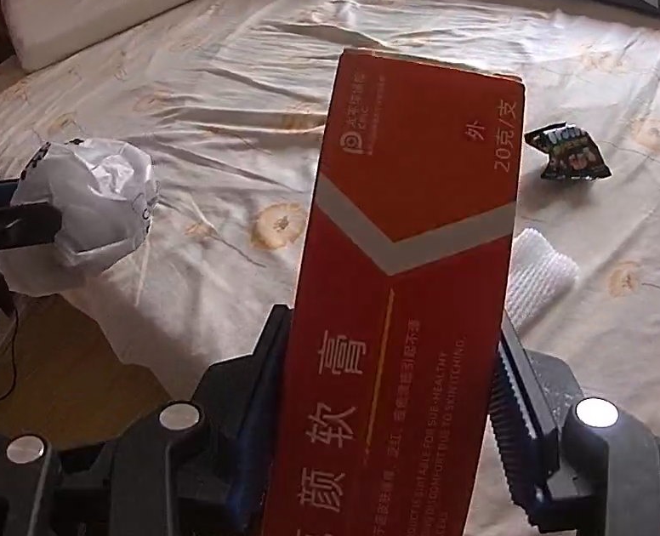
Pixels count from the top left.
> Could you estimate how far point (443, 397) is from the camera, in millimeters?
About 97 mm
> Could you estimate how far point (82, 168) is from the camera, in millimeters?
About 217 mm
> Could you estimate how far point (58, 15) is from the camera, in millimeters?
About 1094 mm
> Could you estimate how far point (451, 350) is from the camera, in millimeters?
About 97 mm
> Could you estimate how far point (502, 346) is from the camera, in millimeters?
About 97 mm
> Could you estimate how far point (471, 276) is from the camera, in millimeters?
About 97 mm
